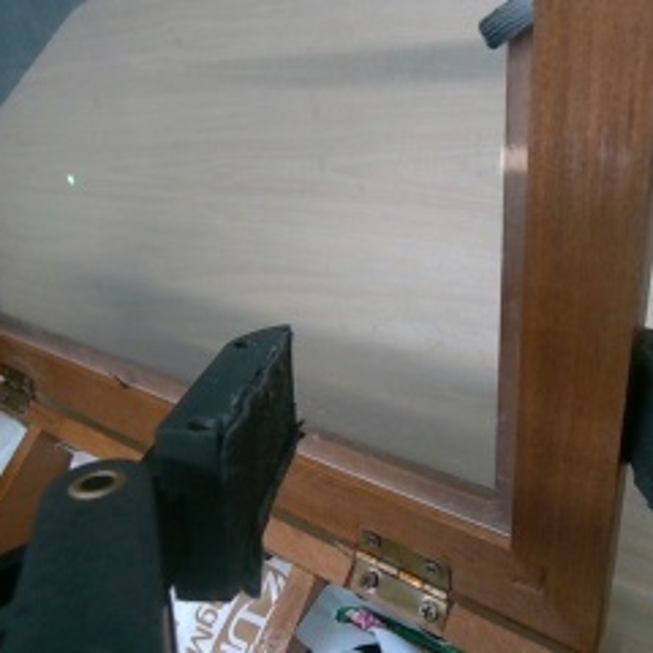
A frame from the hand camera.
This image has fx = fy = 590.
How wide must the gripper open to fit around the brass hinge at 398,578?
0.5 in.
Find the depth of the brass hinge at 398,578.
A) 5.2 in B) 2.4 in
A)
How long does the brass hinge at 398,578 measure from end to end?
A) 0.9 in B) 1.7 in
A)
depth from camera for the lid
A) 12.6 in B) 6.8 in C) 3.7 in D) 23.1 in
A)
